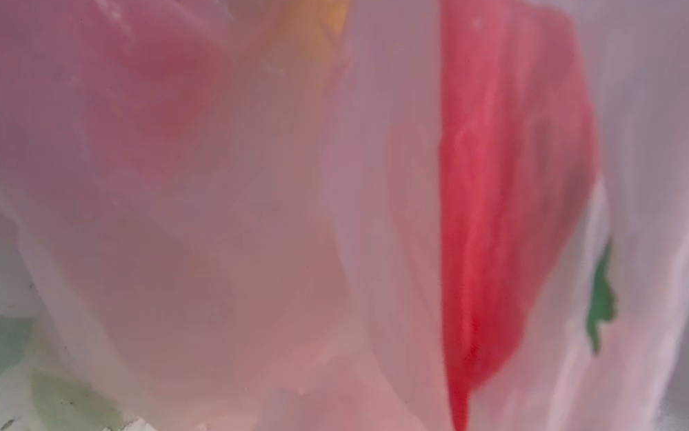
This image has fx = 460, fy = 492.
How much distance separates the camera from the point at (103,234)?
15.3 cm
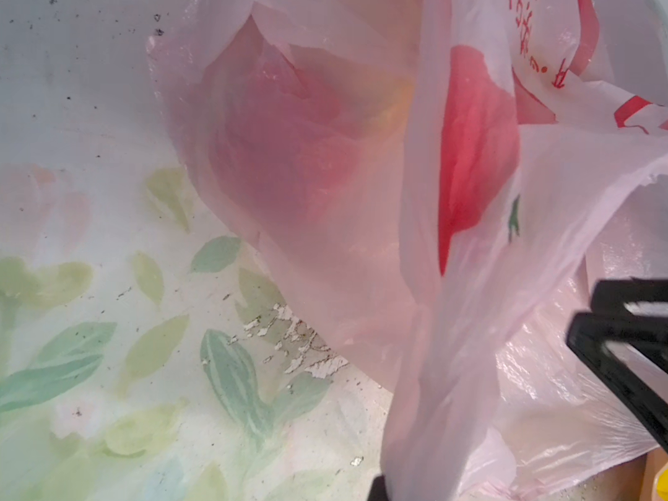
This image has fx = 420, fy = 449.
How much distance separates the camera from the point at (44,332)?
21.3 cm
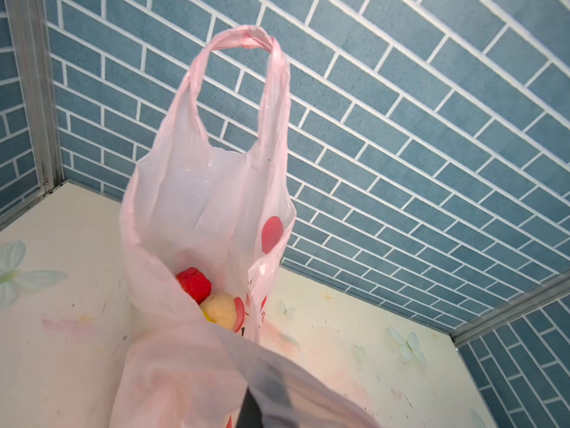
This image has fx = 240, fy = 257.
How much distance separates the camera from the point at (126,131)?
45.7 cm
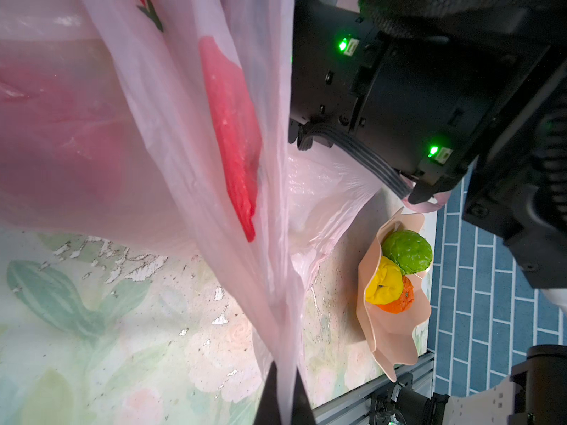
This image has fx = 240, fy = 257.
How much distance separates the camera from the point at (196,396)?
20.5 cm
